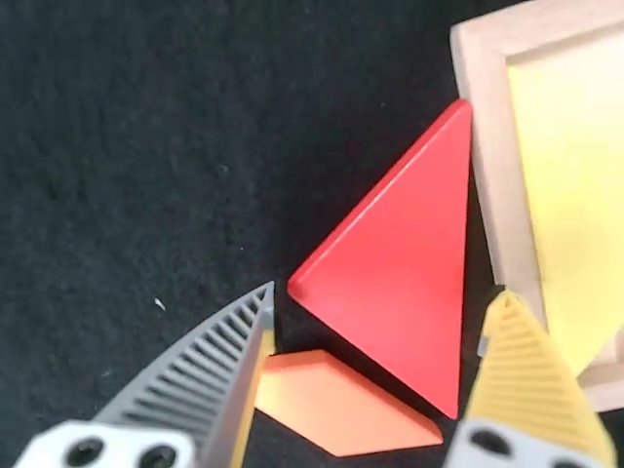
Compare pixel x=265, y=75 with pixel x=343, y=359: which one is closer to the camera? Pretty sure it's pixel x=265, y=75.
How far does pixel x=265, y=75 sit from pixel x=342, y=445? (in inches) Roughly is fine. Around 5in.
How far into the scene is pixel x=389, y=434, counting from the camera? (in inches) Roughly is fine. Roughly 6in.
is pixel x=214, y=197 more distant from the lens than pixel x=342, y=445
Return a boolean. False
please estimate depth for pixel x=447, y=322
(in inches) Roughly is fine. Close to 5in.
How far away from the viewer does pixel x=344, y=428 sit? (in inches) Roughly is fine. The depth is 6in.
